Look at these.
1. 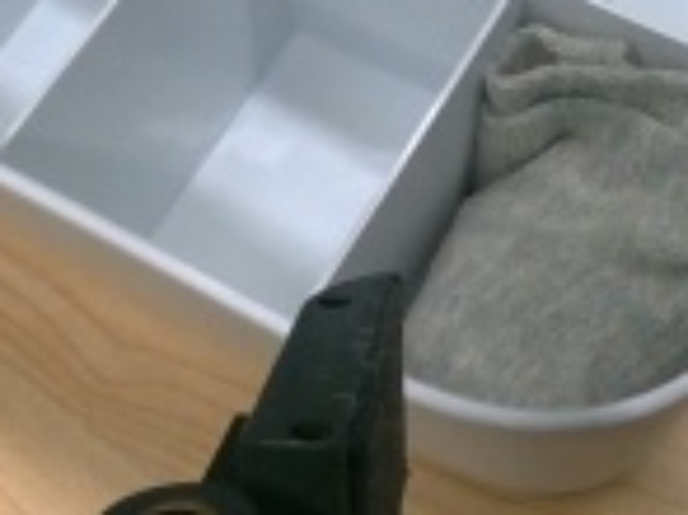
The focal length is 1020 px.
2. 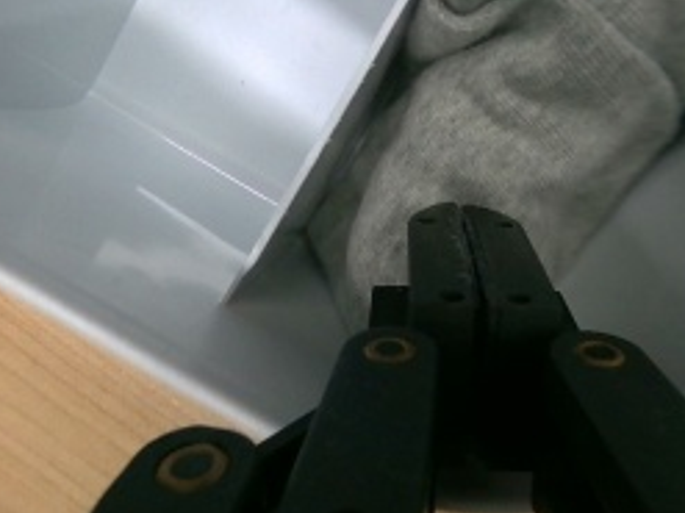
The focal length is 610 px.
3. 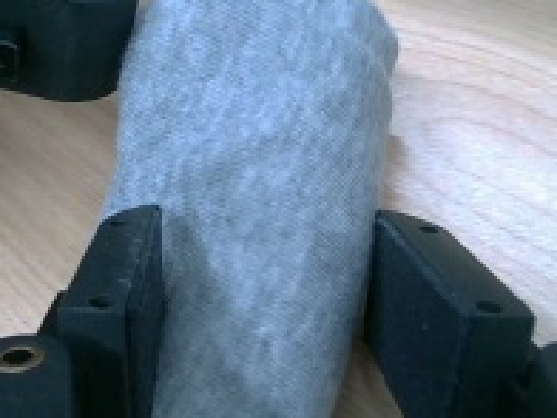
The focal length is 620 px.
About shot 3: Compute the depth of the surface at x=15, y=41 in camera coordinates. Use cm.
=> Approx. 10.5 cm.
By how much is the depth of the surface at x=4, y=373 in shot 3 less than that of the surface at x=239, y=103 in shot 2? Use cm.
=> 8.7 cm.
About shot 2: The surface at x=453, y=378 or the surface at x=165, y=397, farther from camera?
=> The surface at x=165, y=397.
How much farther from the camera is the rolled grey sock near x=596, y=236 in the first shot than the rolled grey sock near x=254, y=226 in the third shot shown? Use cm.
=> 8.7 cm.
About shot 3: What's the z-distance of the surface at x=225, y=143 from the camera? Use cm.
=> Approx. 8.9 cm.
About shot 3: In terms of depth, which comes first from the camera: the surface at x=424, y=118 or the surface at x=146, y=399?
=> The surface at x=146, y=399.
